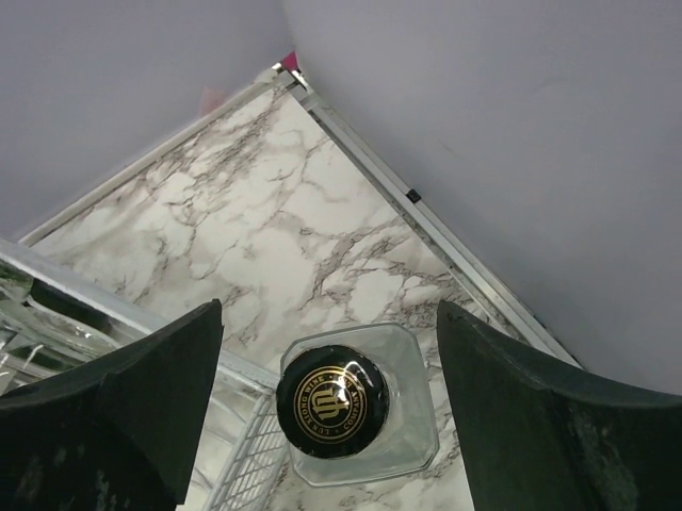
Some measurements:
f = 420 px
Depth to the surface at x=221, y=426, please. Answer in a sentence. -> It's 14.6 inches away.
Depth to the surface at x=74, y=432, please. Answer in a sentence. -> It's 2.7 inches away.
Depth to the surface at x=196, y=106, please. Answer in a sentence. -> It's 19.0 inches away.
